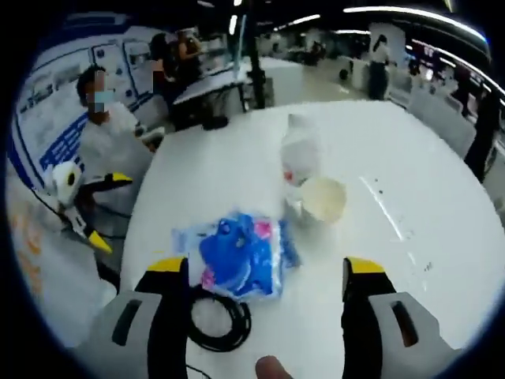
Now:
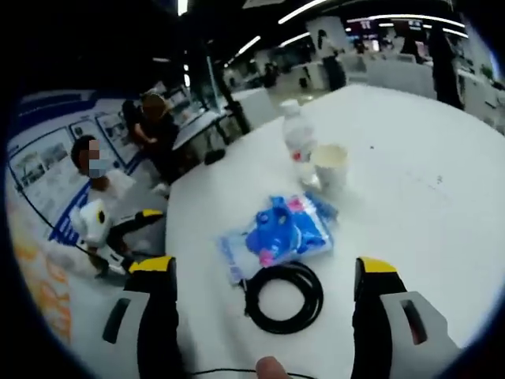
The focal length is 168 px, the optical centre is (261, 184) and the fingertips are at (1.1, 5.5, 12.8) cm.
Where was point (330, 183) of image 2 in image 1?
[310, 225]
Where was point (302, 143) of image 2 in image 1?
[297, 167]
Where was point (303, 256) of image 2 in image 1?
[242, 297]
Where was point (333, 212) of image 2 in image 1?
[296, 261]
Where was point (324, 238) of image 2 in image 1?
[274, 285]
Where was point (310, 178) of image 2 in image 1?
[295, 203]
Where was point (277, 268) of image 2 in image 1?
[213, 295]
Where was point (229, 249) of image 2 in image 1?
[182, 246]
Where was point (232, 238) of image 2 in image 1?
[189, 236]
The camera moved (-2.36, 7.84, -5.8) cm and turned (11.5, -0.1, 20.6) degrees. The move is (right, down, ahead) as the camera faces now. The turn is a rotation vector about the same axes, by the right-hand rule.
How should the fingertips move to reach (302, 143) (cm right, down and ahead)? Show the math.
Match in image 1: (297, 167)
Lens distortion: small
Corrected for the turn = (297, 167) rotated by (-11.5, 0.1, -20.6) degrees = (295, 189)
Parallax in y = 189 − 143 = 46 px
Pixels from centre = 189 − 184 = 5 px
Depth = (focal length × move down − pixels from centre × move ahead) ÷ parallax = (168 × 7.84 − 5 × (-5.8)) ÷ 46 = (1317.12 − (-29)) ÷ 46 = 1346.12 ÷ 46 = 29.3 cm
Right of the camera ≈ 7.6 cm
Down from the camera ≈ -7.6 cm
Offset = (right, down, depth) − fingertips = (7.6, -7.6, 29.3) − (1.1, 5.5, 12.8) = (6.5, -13.1, 16.5) cm
If I closed now, would that point be between the fingertips? no
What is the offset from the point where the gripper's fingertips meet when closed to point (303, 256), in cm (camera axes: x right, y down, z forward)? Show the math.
Match in image 1: (242, 297)
Lens distortion: too large to triangulate
Depth ≈ 20.4 cm
Right of the camera ≈ 5.6 cm
Down from the camera ≈ 9.5 cm
Offset = (right, down, depth) − fingertips = (5.6, 9.5, 20.4) − (1.1, 5.5, 12.8) = (4.5, 4.0, 7.6) cm
If I closed now, would that point be between the fingertips? no
